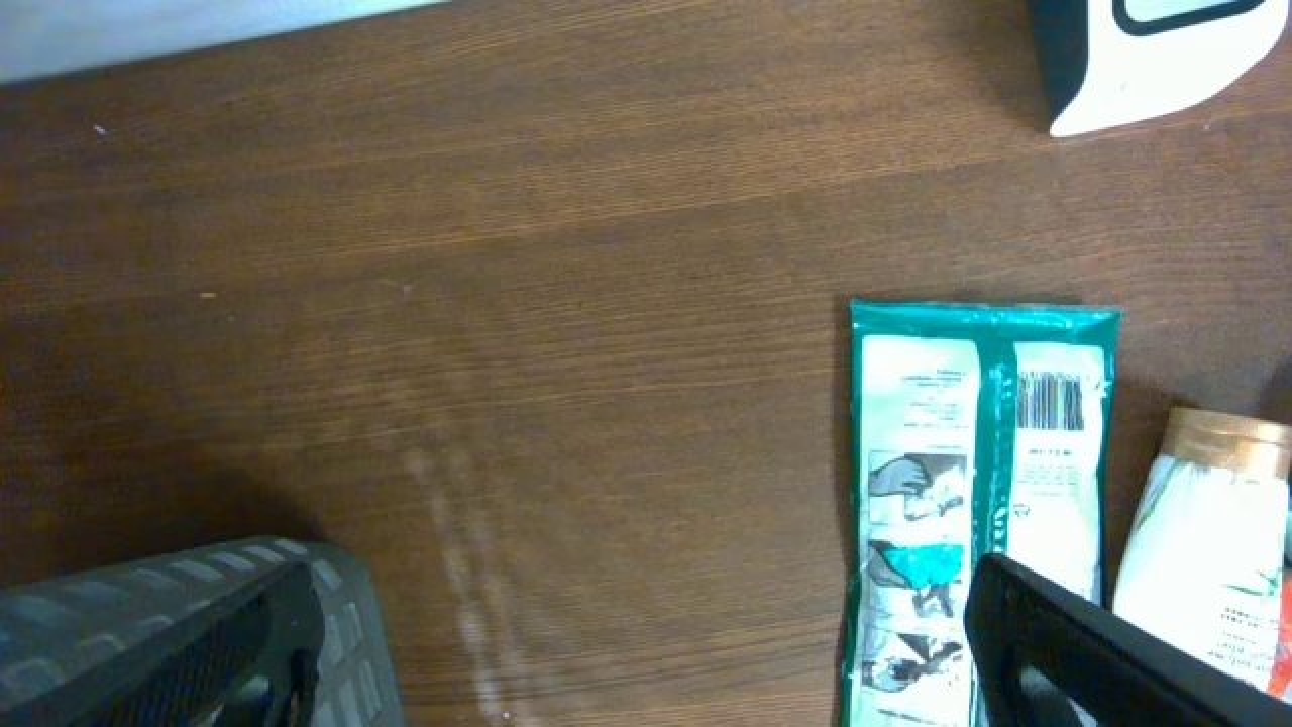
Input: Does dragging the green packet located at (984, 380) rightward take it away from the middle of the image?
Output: yes
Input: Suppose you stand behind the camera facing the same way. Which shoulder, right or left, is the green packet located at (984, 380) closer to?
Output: right
